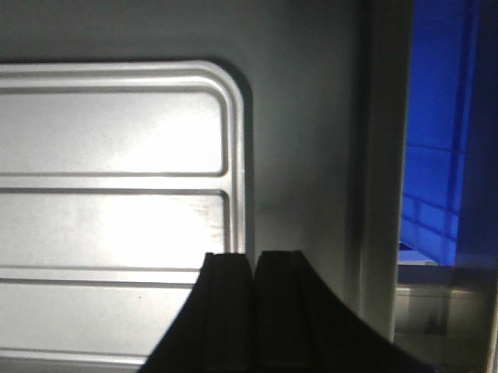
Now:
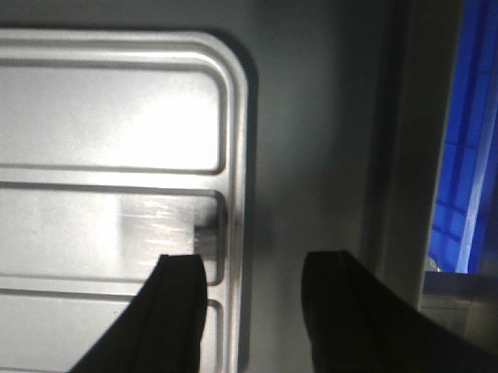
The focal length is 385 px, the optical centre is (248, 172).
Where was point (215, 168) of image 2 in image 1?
[219, 170]
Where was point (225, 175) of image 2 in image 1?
[228, 176]
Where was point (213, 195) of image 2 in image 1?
[219, 193]
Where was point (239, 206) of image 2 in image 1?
[240, 202]
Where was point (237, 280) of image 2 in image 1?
hidden
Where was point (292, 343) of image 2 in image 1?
hidden
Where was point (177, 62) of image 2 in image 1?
[186, 85]
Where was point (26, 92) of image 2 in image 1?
[65, 114]
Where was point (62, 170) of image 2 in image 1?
[94, 177]
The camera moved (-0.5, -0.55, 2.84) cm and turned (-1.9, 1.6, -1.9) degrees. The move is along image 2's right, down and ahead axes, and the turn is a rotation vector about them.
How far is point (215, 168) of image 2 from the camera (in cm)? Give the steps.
In image 1: (219, 170)
Lens distortion: small
Without the rotation = (219, 170) rotated by (1.9, -1.6, 1.9) degrees = (208, 156)
Disparity in y = 156 - 168 = -12 px
Pixels from centre = 156 - 172 = -16 px
Depth = (focal length * move down - pixels from centre * move ahead) / disparity = (385 * (-0.55) - (-16) * 2.84) / (-12) = (-211.75 - (-45.44)) / (-12) = -166.31 / (-12) = 13.9 cm
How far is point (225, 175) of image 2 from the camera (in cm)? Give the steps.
In image 1: (228, 176)
Lens distortion: small
Without the rotation = (228, 176) rotated by (1.9, -1.6, 1.9) degrees = (217, 162)
Disparity in y = 162 - 175 = -13 px
Pixels from centre = 162 - 172 = -10 px
Depth = (focal length * move down - pixels from centre * move ahead) / disparity = (385 * (-0.55) - (-10) * 2.84) / (-13) = (-211.75 - (-28.4)) / (-13) = -183.35 / (-13) = 14.1 cm
